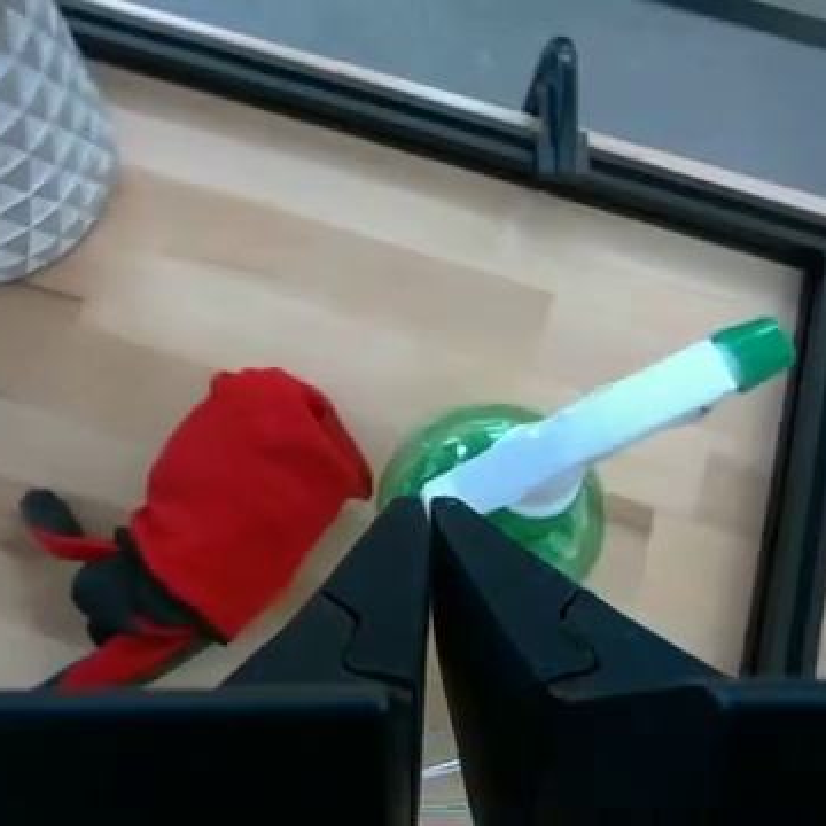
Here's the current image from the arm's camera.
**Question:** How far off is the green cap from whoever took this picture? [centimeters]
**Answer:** 17.3 cm

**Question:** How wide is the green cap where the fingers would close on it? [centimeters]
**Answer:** 1.4 cm

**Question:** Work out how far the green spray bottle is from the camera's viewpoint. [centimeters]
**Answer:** 18.7 cm

